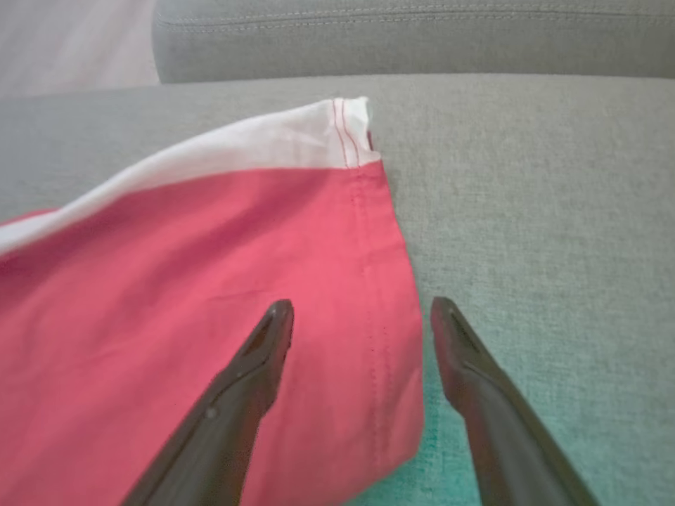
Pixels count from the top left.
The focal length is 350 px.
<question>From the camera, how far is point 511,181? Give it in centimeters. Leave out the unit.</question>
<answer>14.8</answer>
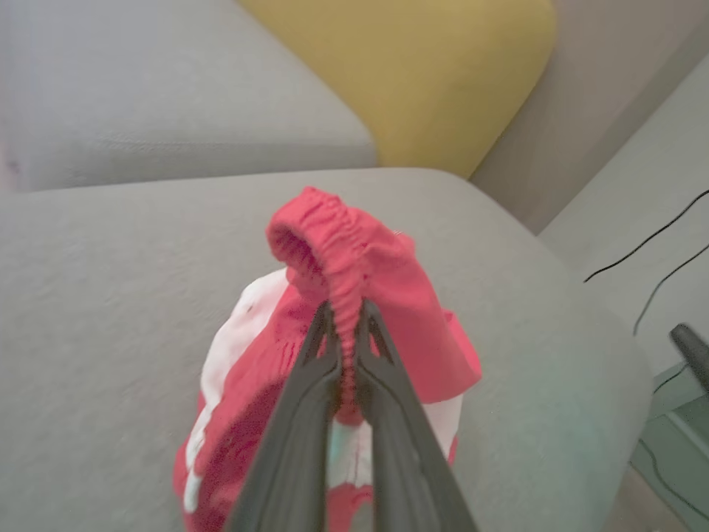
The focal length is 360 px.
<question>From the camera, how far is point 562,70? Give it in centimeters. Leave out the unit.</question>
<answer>80.4</answer>
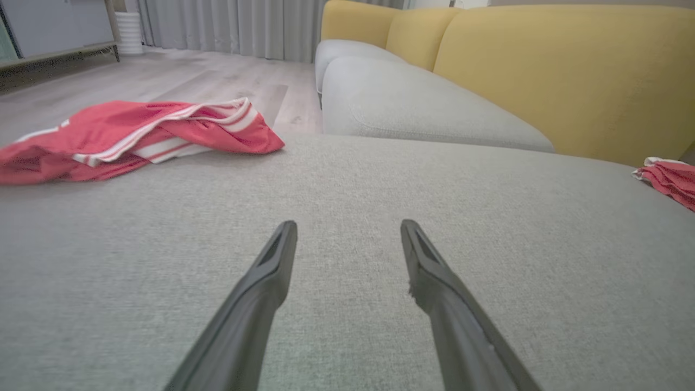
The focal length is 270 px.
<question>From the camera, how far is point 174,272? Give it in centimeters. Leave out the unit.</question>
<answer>16.1</answer>
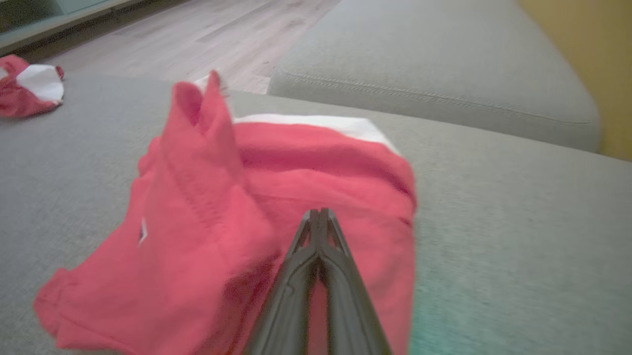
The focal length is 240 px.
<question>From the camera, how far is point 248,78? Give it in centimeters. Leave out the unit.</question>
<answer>115.0</answer>
